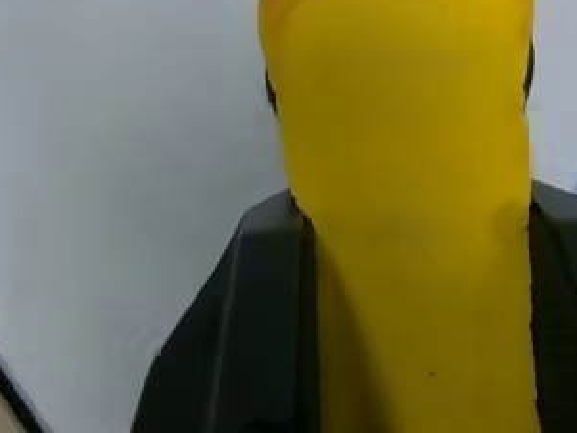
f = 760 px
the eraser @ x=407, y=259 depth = 8.2 centimeters
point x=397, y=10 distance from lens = 8.4 centimeters
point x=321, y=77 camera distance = 8.7 centimeters
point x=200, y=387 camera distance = 6.8 centimeters
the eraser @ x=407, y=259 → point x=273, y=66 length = 2.9 centimeters
